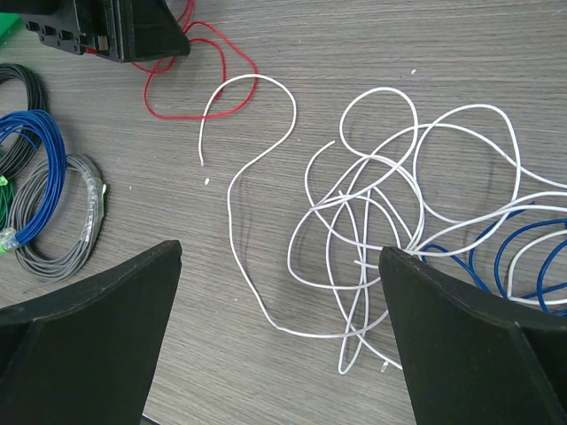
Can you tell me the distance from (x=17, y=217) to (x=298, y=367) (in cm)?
31.2

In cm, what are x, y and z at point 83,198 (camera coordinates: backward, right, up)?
(-32.7, -19.1, 1.3)

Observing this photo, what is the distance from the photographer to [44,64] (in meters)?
0.383

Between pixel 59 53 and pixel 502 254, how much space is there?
459mm

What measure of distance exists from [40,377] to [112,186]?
0.921 feet

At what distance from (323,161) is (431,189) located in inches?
2.94

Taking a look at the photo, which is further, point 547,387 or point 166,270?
point 166,270

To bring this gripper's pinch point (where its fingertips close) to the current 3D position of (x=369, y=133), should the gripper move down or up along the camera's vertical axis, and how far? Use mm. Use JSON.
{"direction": "up", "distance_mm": 72}

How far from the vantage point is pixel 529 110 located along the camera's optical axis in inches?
8.11

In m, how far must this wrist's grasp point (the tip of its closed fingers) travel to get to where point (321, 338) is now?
0.106

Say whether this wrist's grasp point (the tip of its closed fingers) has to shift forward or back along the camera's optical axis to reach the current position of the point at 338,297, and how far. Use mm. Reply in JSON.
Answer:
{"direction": "forward", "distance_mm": 78}

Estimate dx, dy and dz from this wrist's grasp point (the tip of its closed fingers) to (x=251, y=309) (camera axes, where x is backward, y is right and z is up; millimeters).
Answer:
(-100, -21, -52)

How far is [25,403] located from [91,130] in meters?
0.329

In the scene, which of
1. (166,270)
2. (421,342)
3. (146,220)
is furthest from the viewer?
(146,220)

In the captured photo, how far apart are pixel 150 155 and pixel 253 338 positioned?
181mm

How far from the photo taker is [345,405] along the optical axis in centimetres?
21.6

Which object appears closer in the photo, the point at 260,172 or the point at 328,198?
the point at 328,198

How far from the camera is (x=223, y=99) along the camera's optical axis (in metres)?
0.288

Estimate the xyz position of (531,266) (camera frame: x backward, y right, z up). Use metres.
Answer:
(-0.192, 0.138, -0.030)

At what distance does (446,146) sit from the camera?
22.0 centimetres

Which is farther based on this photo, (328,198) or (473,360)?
(328,198)

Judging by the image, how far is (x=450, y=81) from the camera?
0.225m

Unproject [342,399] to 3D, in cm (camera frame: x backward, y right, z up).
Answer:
(-21.7, 3.6, -11.8)

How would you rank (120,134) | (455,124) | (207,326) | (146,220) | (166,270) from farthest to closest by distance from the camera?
(120,134) > (146,220) > (207,326) > (455,124) > (166,270)

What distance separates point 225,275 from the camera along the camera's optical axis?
26.1 centimetres

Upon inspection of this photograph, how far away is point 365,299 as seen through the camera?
0.222 m

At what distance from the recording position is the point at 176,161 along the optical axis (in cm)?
29.5
